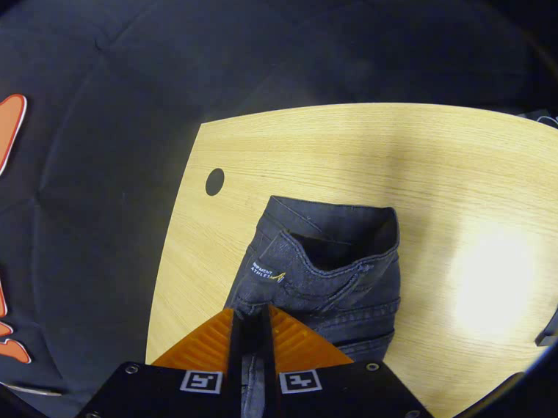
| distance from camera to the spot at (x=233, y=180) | 15 inches |
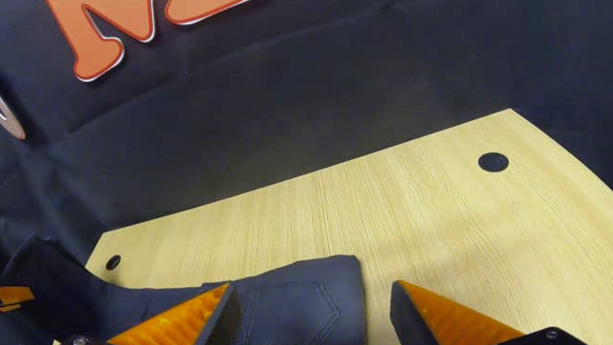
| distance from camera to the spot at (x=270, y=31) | 15 inches |
